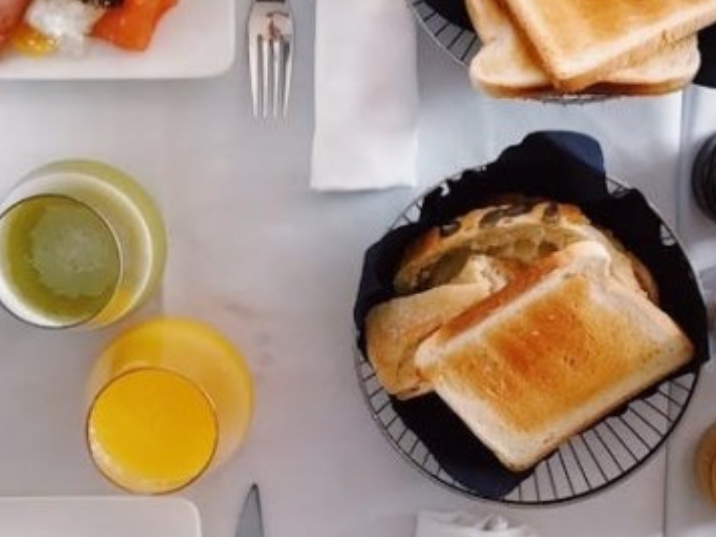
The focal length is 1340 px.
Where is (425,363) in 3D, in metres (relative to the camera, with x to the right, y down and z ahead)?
(0.05, 0.07, 1.01)

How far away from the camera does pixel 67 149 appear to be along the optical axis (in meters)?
1.09

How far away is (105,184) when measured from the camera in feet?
3.39

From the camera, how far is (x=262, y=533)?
1135 millimetres

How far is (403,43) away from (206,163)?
0.19 m

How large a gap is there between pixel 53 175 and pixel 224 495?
307mm

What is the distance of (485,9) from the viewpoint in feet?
3.36

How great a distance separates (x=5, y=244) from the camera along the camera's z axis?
1.01m

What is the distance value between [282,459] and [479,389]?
19 centimetres

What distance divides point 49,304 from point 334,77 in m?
0.28

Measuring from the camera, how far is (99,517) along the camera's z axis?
111 cm

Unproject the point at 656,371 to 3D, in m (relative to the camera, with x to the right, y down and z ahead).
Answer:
(0.23, 0.08, 1.04)

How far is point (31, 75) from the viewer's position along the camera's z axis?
3.42 feet

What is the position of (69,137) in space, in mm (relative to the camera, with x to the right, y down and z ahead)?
(-234, -106, 1090)

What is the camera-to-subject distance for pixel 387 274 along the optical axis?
3.35 feet

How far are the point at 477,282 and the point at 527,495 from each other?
9.4 inches

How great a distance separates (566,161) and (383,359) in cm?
20

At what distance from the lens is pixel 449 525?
1114 mm
